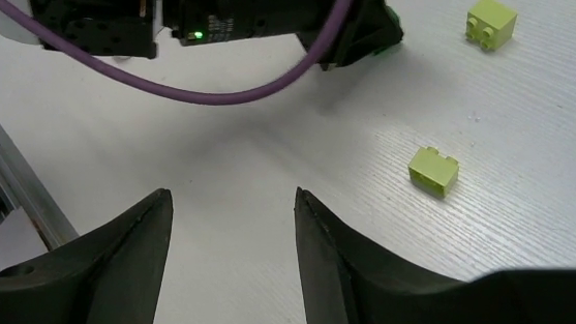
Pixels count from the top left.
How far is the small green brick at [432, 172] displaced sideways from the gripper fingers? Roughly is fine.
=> Right by 143 mm.
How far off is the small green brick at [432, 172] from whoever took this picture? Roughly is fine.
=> 305 mm.
